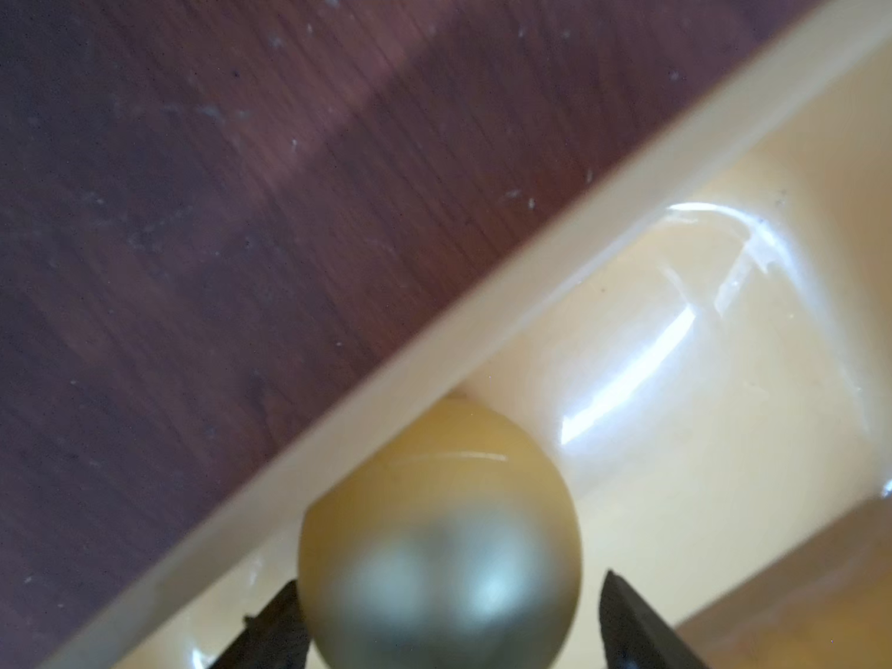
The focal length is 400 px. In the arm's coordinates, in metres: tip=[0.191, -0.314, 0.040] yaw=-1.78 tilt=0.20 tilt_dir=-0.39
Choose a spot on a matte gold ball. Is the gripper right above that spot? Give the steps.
Matte gold ball: pixel (484, 625)
Spot straight below the gripper: (455, 517)
Gap right in the picture ≈ 0.005 m
Gap up in the picture ≈ 0.006 m, after correcting for the viewing angle (in raw pixels, the point is below the landing spot)
Picture right, in the arm's axes = (cos(yaw), sin(yaw)) = (cos(-1.78), sin(-1.78)) = (-0.208, -0.978)
Picture up, in the arm's axes = (-sin(yaw), cos(yaw)) = (0.978, -0.208)
Move = gap right × picture right + gap up × picture up = 0.005 × (-0.208, -0.978) + 0.006 × (0.978, -0.208) = (0.005, -0.006) m
New position = tip + move = (0.191, -0.314) + (0.005, -0.006) = (0.196, -0.320) m
Distance to move = √(0.005² + (-0.006)²) = 0.008 m
Lined up (within 0.02 m)? 0.008 < 0.02, so yes
